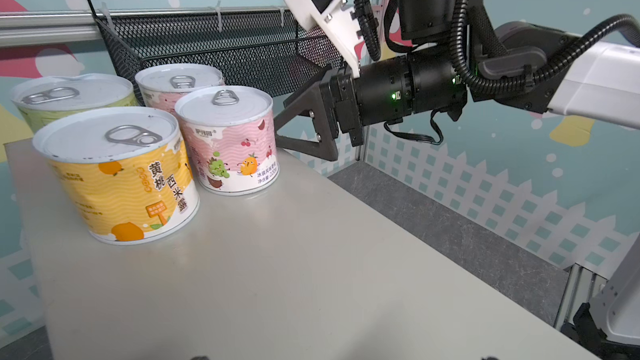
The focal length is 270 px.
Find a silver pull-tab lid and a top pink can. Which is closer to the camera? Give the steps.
Silver pull-tab lid: at (144, 137), depth ≈ 17.4 cm
Top pink can: at (168, 81), depth ≈ 24.8 cm
Comparison: 17.4 < 24.8
Closer: silver pull-tab lid
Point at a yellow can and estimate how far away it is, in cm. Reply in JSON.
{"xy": [115, 151], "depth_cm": 15.9}
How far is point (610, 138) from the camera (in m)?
0.563
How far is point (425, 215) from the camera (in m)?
0.808
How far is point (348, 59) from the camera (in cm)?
26.1
